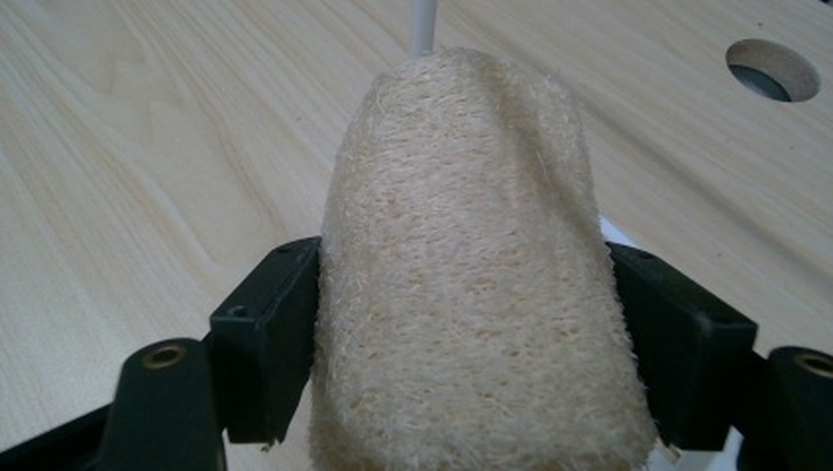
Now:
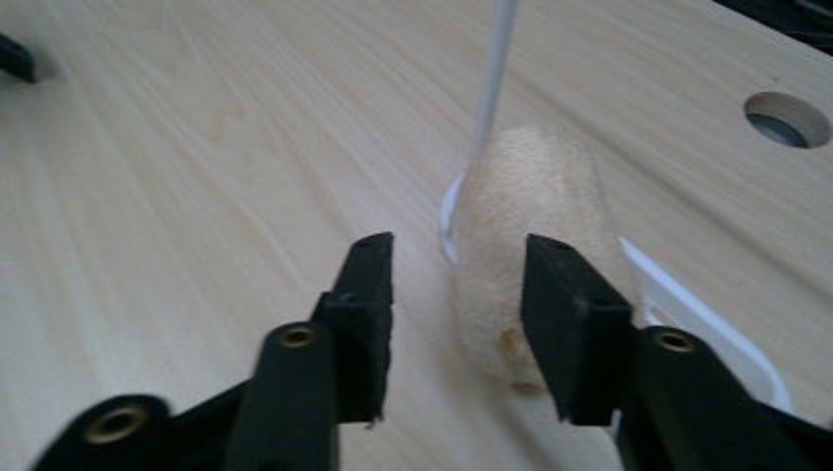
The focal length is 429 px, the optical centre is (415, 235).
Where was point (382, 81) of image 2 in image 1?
[315, 21]
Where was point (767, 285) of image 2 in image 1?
[748, 257]
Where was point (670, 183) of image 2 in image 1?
[645, 141]
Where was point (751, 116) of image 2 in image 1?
[733, 67]
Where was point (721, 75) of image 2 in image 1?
[702, 20]
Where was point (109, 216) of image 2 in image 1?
out of view
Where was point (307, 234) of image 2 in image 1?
[217, 205]
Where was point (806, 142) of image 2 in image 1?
[789, 96]
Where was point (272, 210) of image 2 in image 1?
[174, 177]
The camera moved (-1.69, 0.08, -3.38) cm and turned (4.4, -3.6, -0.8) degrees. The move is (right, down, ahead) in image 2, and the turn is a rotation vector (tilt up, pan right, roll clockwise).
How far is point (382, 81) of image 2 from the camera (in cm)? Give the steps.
Same point in image 1: (315, 21)
Lens distortion: small
With the camera's turn undone = (315, 21) rotated by (-4.4, 3.6, 0.8) degrees = (349, 62)
Shift in x = 349 − 382 = -33 px
Pixels from centre = 349 − 415 = -66 px
Depth = (focal length × move right − pixels from centre × move ahead) ÷ shift = (429 × (-1.69) − (-66) × (-3.38)) ÷ (-33) = (-725.01 − 223.08) ÷ (-33) = -948.09 ÷ (-33) = 28.7 cm
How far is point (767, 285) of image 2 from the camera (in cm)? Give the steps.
Same point in image 1: (748, 257)
Lens distortion: small
With the camera's turn undone = (748, 257) rotated by (-4.4, 3.6, 0.8) degrees = (796, 297)
Shift in x = 796 − 767 = 29 px
Pixels from centre = 796 − 415 = 381 px
Depth = (focal length × move right − pixels from centre × move ahead) ÷ shift = (429 × (-1.69) − 381 × (-3.38)) ÷ 29 = (-725.01 − (-1287.78)) ÷ 29 = 562.77 ÷ 29 = 19.4 cm
